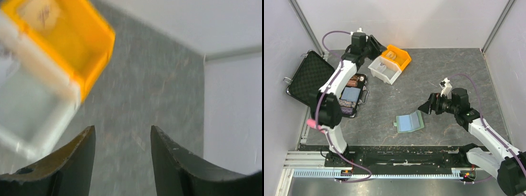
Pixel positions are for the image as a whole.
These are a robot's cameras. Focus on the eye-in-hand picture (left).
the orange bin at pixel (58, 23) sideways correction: 0.110m to the left
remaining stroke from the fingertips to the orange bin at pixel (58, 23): 0.246m
